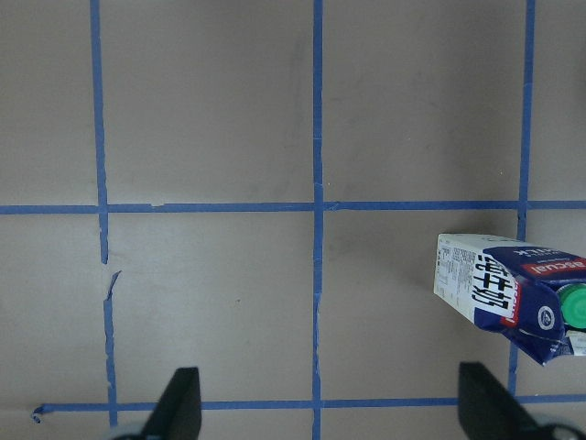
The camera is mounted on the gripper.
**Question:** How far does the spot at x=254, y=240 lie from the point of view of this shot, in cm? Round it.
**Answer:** About 49 centimeters.

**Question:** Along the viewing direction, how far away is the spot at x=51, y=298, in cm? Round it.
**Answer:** Somewhere near 49 centimeters.

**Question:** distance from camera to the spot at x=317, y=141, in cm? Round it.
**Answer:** Looks like 48 centimeters.

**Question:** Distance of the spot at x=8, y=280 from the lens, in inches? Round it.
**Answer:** About 19 inches.

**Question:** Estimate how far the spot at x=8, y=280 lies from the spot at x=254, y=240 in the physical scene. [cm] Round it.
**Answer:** Roughly 29 centimeters.

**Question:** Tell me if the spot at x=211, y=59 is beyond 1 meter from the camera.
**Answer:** no

